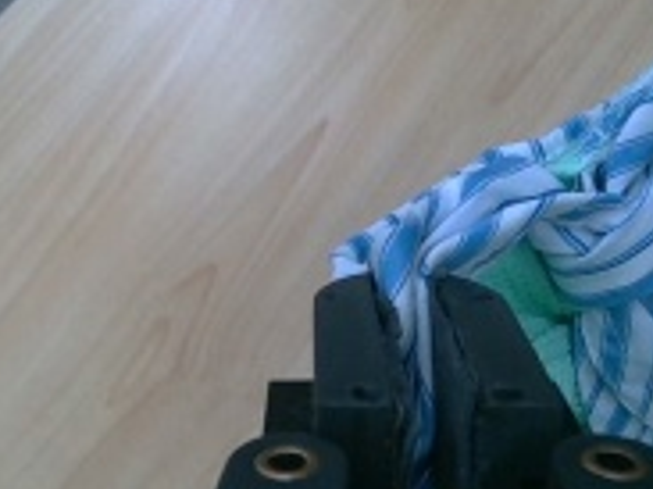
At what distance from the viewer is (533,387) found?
0.074 meters

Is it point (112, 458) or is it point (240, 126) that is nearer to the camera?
point (112, 458)

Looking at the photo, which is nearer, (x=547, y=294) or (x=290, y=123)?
(x=547, y=294)

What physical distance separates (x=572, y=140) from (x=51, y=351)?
0.220m

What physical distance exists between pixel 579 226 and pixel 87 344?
210 mm

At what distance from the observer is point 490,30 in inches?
12.06

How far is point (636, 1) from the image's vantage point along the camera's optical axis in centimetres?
29.8

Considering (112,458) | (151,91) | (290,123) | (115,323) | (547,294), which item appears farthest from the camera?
(151,91)

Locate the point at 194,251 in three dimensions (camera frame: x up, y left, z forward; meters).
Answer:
(-0.003, 0.048, 0.285)

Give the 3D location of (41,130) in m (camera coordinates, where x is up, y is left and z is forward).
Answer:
(0.049, 0.122, 0.334)

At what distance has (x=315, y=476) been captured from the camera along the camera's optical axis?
0.067 metres

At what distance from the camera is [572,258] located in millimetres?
108

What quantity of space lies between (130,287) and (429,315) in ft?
0.679

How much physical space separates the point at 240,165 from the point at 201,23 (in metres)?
0.083

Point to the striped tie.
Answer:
(415, 312)

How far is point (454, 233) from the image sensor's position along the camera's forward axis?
0.319 feet

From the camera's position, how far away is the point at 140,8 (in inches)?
14.10

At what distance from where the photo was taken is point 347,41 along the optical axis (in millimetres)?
320
